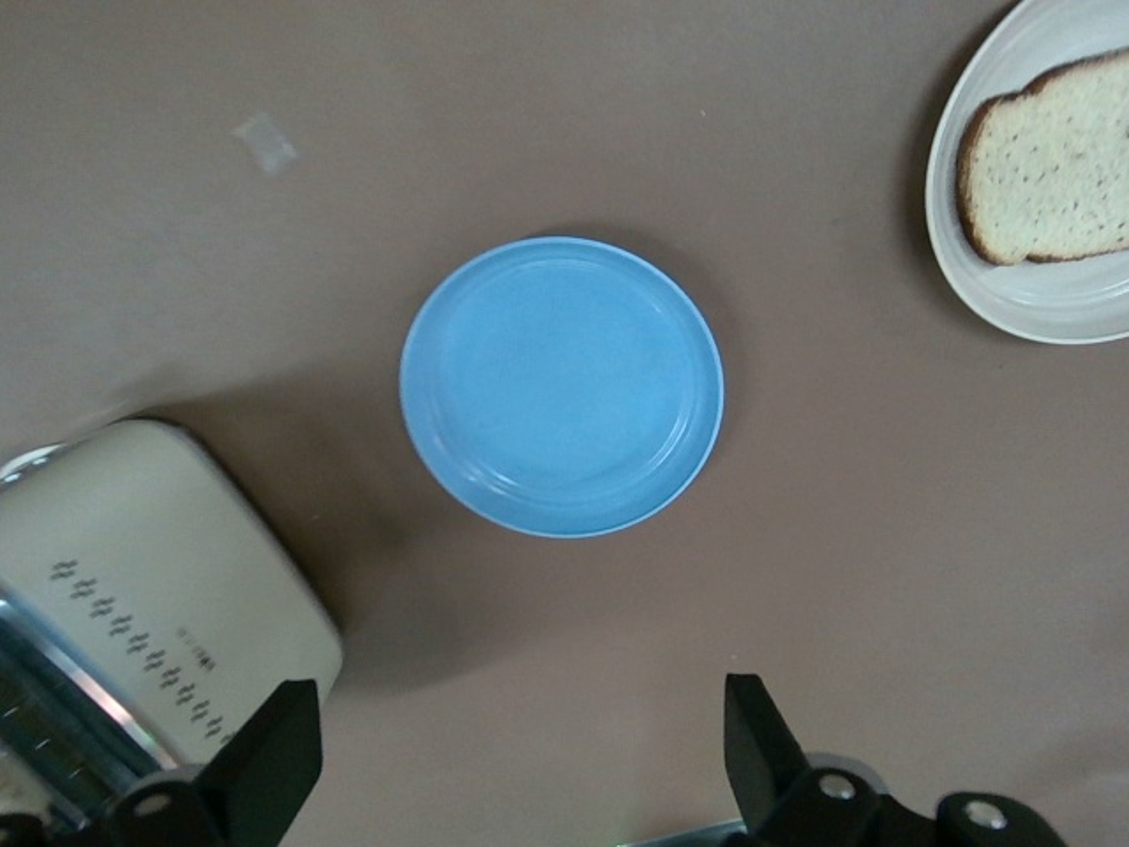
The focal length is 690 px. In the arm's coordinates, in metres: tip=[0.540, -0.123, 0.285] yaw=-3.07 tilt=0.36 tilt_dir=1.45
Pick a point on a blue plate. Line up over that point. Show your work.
Blue plate: at (561, 385)
Where the gripper would land: (584, 334)
Error right in the picture ≈ -0.014 m
Error up in the picture ≈ -0.034 m
Picture right, in the arm's axes = (cos(yaw), sin(yaw)) = (cos(-3.07), sin(-3.07)) = (-0.997, -0.072)
Picture up, in the arm's axes = (-sin(yaw), cos(yaw)) = (0.072, -0.997)
Move = error right · picture right + error up · picture up = -0.014 · (-0.997, -0.072) + (-0.034) · (0.072, -0.997) = (0.012, 0.035) m
Target = tip + move = (0.540, -0.123) + (0.012, 0.035) = (0.552, -0.088) m
Distance to move = √(0.012² + 0.035²) = 0.037 m
Lined up already (within 0.02 m)? 0.037 ≥ 0.02, so no
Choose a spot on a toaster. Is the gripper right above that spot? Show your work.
Toaster: at (142, 583)
Where the gripper would land: (584, 334)
Error right in the picture ≈ -0.242 m
Error up in the picture ≈ -0.109 m
Picture right, in the arm's axes = (cos(yaw), sin(yaw)) = (cos(-3.07), sin(-3.07)) = (-0.997, -0.072)
Picture up, in the arm's axes = (-sin(yaw), cos(yaw)) = (0.072, -0.997)
Move = error right · picture right + error up · picture up = -0.242 · (-0.997, -0.072) + (-0.109) · (0.072, -0.997) = (0.233, 0.126) m
Target = tip + move = (0.540, -0.123) + (0.233, 0.126) = (0.773, 0.003) m
Distance to move = √(0.233² + 0.126²) = 0.265 m
Lined up (within 0.02 m)? 0.265 ≥ 0.02, so no
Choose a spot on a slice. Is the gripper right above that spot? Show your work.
Slice: at (1055, 159)
Where the gripper would land: (584, 334)
Error right in the picture ≈ 0.249 m
Error up in the picture ≈ 0.098 m
Picture right, in the arm's axes = (cos(yaw), sin(yaw)) = (cos(-3.07), sin(-3.07)) = (-0.997, -0.072)
Picture up, in the arm's axes = (-sin(yaw), cos(yaw)) = (0.072, -0.997)
Move = error right · picture right + error up · picture up = 0.249 · (-0.997, -0.072) + 0.098 · (0.072, -0.997) = (-0.241, -0.116) m
Target = tip + move = (0.540, -0.123) + (-0.241, -0.116) = (0.299, -0.239) m
Distance to move = √((-0.241)² + (-0.116)²) = 0.267 m
Lined up (within 0.02 m)? 0.267 ≥ 0.02, so no
